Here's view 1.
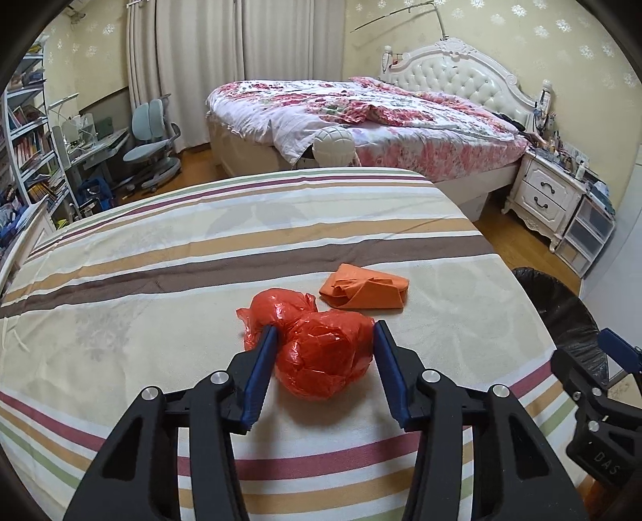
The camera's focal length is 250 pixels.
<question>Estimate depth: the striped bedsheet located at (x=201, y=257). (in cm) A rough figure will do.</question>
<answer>20 cm.</answer>
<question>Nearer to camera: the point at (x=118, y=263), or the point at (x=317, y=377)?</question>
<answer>The point at (x=317, y=377).</answer>
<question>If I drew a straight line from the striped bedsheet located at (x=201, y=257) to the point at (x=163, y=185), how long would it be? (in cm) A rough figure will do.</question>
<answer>211 cm.</answer>
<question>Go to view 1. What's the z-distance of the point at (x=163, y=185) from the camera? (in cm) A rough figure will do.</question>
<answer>171 cm.</answer>
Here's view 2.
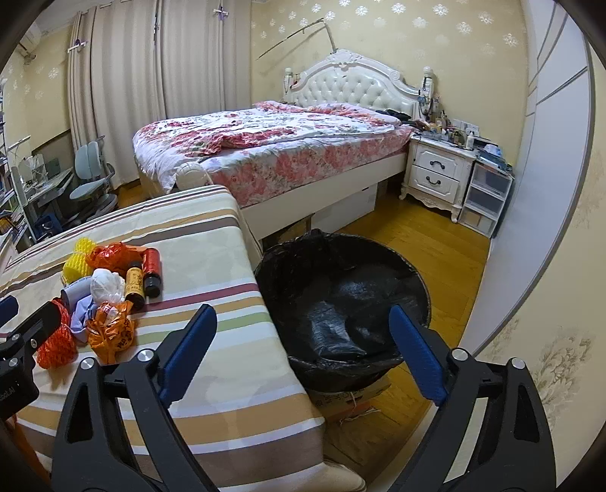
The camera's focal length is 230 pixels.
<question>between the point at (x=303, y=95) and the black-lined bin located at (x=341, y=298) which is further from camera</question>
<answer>The point at (x=303, y=95).</answer>
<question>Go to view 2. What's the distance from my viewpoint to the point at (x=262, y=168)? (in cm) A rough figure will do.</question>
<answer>82 cm.</answer>
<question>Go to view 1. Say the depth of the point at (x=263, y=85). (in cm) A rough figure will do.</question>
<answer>145 cm.</answer>
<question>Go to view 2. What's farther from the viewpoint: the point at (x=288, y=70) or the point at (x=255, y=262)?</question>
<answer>The point at (x=288, y=70).</answer>
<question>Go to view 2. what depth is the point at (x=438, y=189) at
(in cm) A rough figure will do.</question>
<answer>154 cm.</answer>
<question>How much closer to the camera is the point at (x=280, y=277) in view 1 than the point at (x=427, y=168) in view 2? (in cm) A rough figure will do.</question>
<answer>136 cm.</answer>
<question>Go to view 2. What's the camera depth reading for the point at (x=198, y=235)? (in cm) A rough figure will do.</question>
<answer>32 cm.</answer>
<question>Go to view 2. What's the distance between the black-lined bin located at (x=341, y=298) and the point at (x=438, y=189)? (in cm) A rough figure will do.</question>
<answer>156 cm.</answer>
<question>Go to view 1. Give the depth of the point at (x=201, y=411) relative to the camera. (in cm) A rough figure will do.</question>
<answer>6 cm.</answer>
